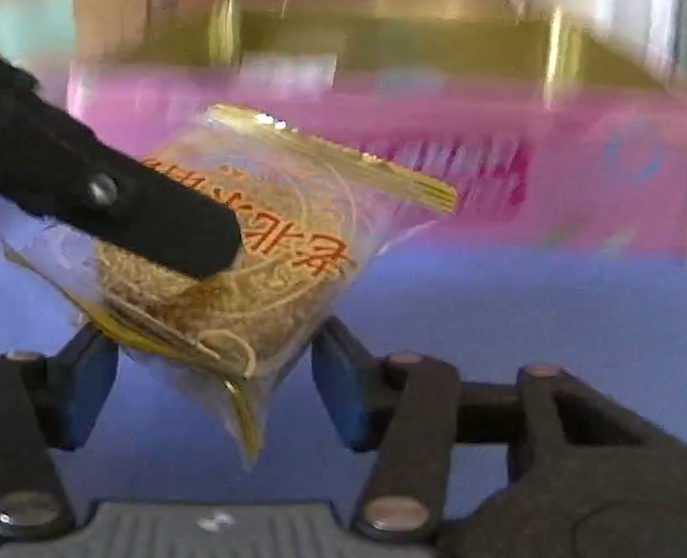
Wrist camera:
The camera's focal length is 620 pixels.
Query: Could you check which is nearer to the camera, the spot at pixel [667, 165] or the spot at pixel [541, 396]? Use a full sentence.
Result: The nearer to the camera, of the spot at pixel [667, 165] and the spot at pixel [541, 396], is the spot at pixel [541, 396].
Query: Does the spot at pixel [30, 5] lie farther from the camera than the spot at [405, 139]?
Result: yes
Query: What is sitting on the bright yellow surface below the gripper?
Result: The surface below the gripper is blue, not bright yellow.
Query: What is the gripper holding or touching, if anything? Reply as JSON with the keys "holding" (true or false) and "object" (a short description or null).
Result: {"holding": true, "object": "clear plastic packet with gold edges, red writing and brown food inside"}
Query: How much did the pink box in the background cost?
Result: Can't tell from the photo.
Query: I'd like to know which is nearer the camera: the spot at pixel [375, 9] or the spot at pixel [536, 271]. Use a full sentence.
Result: Weighing the spot at pixel [375, 9] against the spot at pixel [536, 271] for camera distance, the nearer is the spot at pixel [536, 271].
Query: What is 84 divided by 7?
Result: 84 divided by 7 is 12.
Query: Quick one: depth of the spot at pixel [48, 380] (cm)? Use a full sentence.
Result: In camera coordinates, the spot at pixel [48, 380] has a depth of 9.0 cm.
